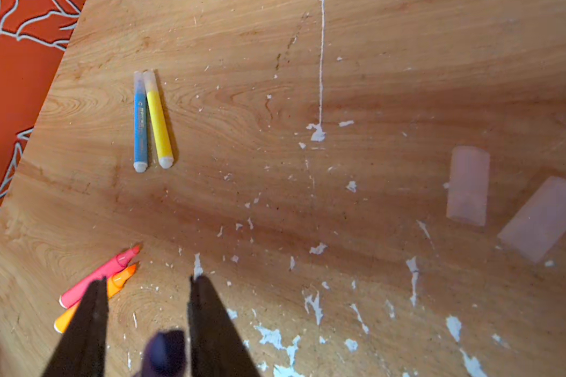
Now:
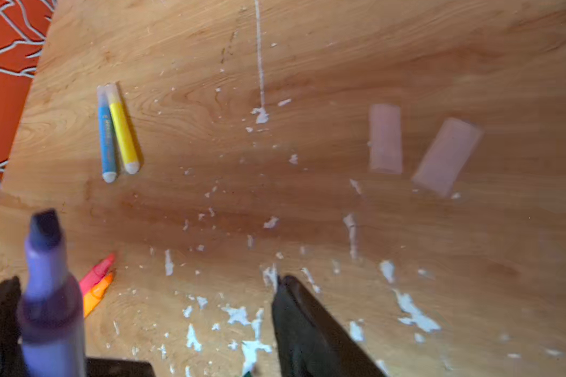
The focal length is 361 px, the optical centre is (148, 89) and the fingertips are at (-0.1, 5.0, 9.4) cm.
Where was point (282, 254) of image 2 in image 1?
[329, 284]
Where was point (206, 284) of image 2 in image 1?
[238, 297]
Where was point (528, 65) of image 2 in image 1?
out of view
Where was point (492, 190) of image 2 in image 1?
out of view
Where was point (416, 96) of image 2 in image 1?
[511, 144]
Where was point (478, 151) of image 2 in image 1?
out of view
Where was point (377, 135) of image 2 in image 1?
[459, 180]
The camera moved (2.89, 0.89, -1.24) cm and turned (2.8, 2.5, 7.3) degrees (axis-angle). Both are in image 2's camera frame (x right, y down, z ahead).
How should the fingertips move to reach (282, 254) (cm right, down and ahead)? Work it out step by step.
Same point in image 1: (329, 284)
Lens distortion: small
Corrected for the turn = (329, 284) rotated by (-2.8, -2.5, -7.3) degrees = (338, 279)
Shift in x = 338 - 282 = 56 px
Pixels from centre = 338 - 148 = 190 px
Depth = (focal length × move right - pixels from centre × move ahead) / shift = (361 × 2.89 - 190 × (-1.24)) / 56 = (1043.29 - (-235.6)) / 56 = 1278.89 / 56 = 22.8 cm
Right of the camera ≈ 8.5 cm
Down from the camera ≈ 9.8 cm
Offset = (right, down, depth) - fingertips = (8.5, 9.8, 22.8) - (-0.1, 5.0, 9.4) = (8.6, 4.8, 13.4) cm
If I closed now, would that point be between the fingertips? no
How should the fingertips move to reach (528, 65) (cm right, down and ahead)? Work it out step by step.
Same point in image 1: out of view, so can't triangulate
Estimated depth ≈ 17.8 cm
Right of the camera = (x - centre x) × depth / focal length = (528 - 148) × 17.8 / 361 = 18.7 cm
Down from the camera = (y - centre y) × depth / focal length = (65 - 89) × 17.8 / 361 = -1.2 cm
Offset = (right, down, depth) - fingertips = (18.7, -1.2, 17.8) - (-0.1, 5.0, 9.4) = (18.8, -6.2, 8.4) cm
If I closed now, would that point be between the fingertips? no
